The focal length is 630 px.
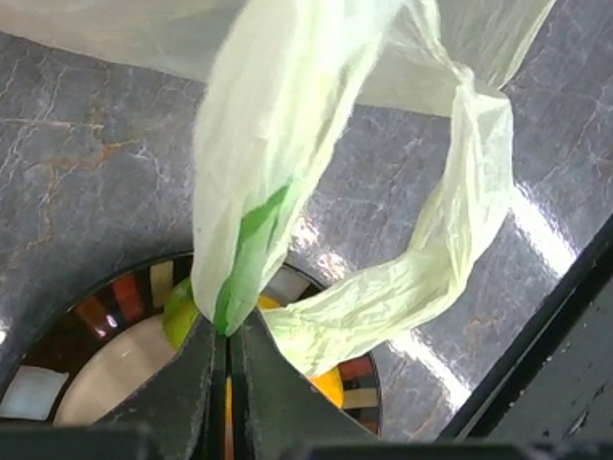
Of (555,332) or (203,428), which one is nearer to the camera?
(203,428)

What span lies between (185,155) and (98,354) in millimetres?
113

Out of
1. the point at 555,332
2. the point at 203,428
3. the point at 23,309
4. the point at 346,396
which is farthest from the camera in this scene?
the point at 555,332

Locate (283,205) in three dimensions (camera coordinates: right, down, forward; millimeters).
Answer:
(-4, -5, 120)

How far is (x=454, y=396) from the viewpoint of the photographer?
44.6 cm

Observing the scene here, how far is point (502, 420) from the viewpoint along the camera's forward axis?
470mm

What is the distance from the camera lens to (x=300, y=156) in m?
0.119

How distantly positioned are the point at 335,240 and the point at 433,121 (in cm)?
9.8

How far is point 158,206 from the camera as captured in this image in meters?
0.328

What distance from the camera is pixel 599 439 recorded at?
1.703 feet

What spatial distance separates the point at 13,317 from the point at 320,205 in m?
0.180

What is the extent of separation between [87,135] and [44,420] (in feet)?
0.471

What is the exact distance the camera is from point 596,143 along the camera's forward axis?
1.544 ft

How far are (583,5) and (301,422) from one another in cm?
44.4

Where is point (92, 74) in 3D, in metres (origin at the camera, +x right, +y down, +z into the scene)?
(-0.106, -0.077, 0.302)

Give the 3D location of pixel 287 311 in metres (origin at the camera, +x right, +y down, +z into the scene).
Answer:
(-0.005, 0.021, 0.167)

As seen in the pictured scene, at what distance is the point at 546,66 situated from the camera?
43.8cm

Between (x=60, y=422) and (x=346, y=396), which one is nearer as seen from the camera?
(x=60, y=422)

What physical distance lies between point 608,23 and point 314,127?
41.5 cm

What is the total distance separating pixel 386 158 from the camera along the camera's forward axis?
1.280 ft

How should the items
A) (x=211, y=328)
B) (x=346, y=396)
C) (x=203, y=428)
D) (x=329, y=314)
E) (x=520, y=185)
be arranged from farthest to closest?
(x=520, y=185), (x=346, y=396), (x=329, y=314), (x=211, y=328), (x=203, y=428)

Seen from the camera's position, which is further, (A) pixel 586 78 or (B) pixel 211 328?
(A) pixel 586 78

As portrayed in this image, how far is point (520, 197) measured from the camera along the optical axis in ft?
1.461
